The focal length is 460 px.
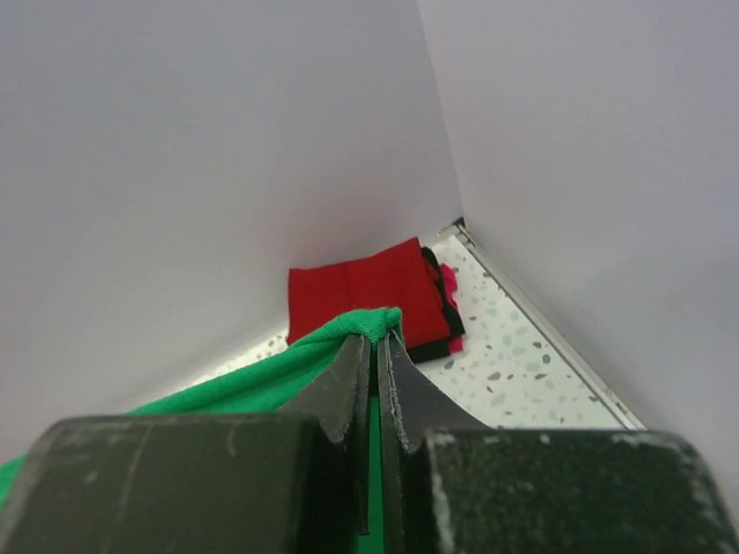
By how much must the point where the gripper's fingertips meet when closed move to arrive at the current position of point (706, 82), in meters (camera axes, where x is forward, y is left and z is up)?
(0.151, -0.221, 0.153)

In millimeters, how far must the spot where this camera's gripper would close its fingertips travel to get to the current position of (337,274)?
641

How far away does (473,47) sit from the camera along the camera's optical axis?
21.28 inches

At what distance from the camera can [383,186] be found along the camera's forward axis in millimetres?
778

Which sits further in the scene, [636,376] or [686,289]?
[636,376]

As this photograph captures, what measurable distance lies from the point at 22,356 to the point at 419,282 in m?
0.631

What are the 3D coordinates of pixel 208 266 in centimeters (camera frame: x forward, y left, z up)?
(73.6, 27.7, 2.9)

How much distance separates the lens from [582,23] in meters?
0.371

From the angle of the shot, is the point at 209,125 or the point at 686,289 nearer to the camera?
the point at 686,289

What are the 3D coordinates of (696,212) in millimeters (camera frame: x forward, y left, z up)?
(358, -254, 57)

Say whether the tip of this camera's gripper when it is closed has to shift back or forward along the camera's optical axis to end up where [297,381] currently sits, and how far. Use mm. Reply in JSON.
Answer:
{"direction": "forward", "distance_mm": 28}

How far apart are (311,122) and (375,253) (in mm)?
296

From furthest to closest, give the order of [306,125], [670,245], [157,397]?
1. [157,397]
2. [306,125]
3. [670,245]

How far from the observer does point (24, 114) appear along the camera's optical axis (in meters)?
0.508

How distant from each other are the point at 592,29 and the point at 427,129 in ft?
1.283

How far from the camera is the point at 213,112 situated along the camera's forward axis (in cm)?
58.9

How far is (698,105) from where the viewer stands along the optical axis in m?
0.313

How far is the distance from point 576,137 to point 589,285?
20.5 centimetres

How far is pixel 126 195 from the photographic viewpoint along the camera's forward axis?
24.05 inches

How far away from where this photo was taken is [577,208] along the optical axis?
51.1 centimetres

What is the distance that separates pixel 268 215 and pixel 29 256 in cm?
32.8

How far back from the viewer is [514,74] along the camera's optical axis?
495 mm

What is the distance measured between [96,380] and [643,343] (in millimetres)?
855

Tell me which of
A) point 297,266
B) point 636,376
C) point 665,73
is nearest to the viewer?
point 665,73

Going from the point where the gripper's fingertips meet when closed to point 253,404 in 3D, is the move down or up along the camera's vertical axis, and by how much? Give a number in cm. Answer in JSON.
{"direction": "down", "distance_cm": 3.0}

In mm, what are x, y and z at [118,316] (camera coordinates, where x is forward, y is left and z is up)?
(728, 421, -53)

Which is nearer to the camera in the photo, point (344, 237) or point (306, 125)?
point (306, 125)
